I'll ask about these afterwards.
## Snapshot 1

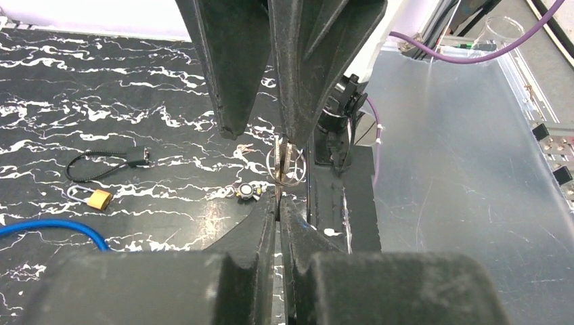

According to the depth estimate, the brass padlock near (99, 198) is 47.6 cm from the camera.
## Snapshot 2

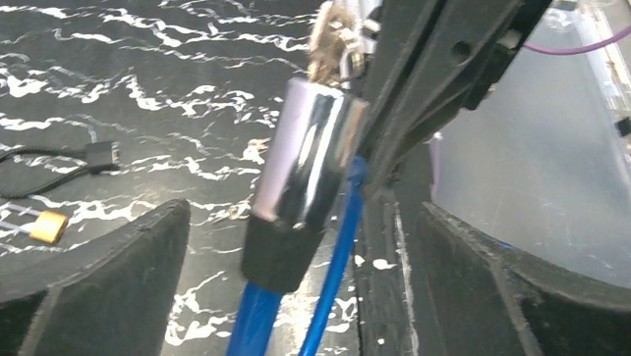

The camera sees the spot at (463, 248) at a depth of 10.7 cm.
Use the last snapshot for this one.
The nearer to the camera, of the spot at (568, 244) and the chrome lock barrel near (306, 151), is the chrome lock barrel near (306, 151).
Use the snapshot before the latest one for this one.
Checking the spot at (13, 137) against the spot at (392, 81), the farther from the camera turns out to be the spot at (392, 81).
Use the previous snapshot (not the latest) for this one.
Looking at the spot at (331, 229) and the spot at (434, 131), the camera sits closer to the spot at (331, 229).
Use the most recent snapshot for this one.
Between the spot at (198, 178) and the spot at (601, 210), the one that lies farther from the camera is the spot at (601, 210).
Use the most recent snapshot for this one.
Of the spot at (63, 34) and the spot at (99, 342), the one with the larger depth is the spot at (63, 34).
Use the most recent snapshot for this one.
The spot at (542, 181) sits 66.1 cm from the camera.
